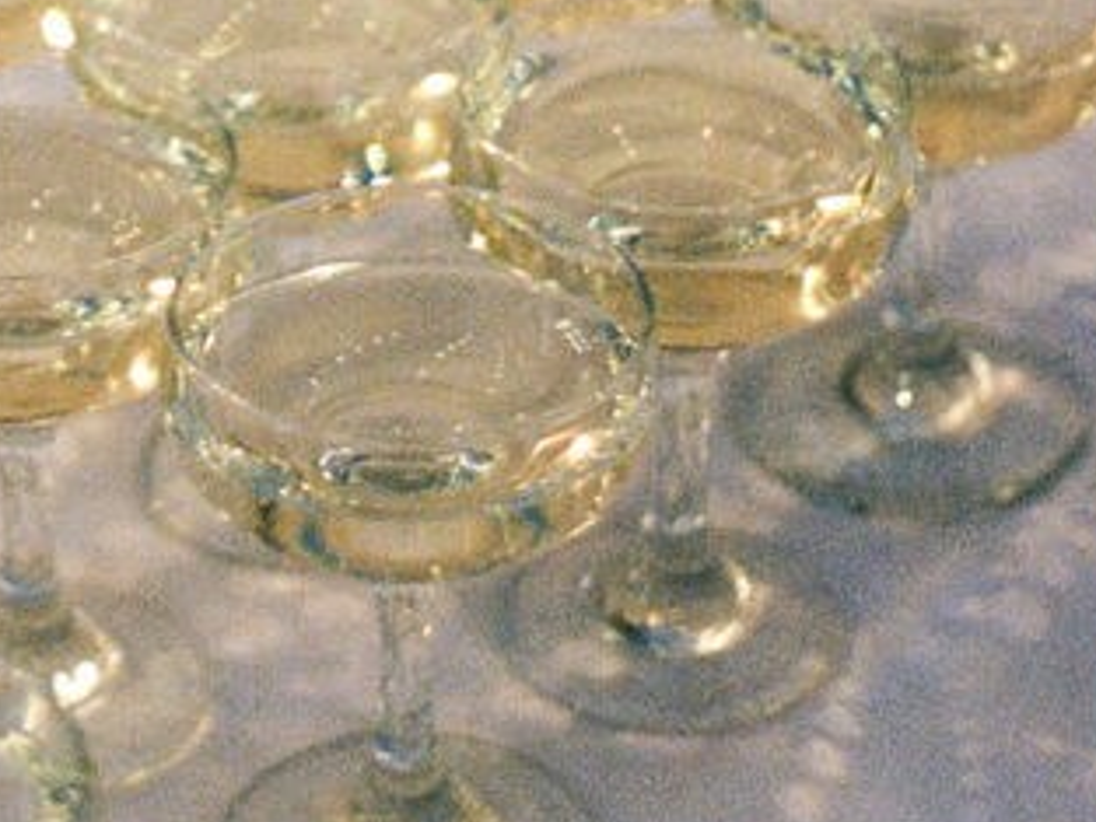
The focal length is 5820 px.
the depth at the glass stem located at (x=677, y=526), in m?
1.200 m.
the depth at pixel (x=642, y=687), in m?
1.157 m.
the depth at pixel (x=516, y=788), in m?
1.133 m.
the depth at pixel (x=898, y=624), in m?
1.171 m.
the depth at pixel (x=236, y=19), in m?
1.231 m.
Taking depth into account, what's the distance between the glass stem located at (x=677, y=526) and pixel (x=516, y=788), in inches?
3.6 in.
